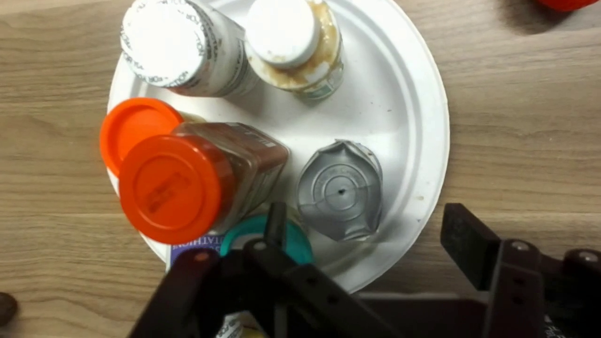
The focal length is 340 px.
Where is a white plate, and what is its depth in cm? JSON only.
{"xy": [385, 111], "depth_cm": 21.5}
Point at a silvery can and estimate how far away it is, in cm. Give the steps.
Position in the image: (339, 191)
Opposite edges: (339, 140), (339, 241)
Size in pixels = 241 - 140 = 101 px
Actual size: about 4.7 cm
Distance = focal length * actual size / size in pixels = 340 * 4.7 / 101 = 15.8 cm
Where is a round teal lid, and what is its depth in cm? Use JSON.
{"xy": [251, 226], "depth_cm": 18.2}
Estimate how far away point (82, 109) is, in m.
0.26
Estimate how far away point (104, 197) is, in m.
0.26
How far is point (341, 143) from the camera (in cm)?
16.2
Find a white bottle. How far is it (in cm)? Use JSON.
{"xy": [293, 45], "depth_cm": 12.6}
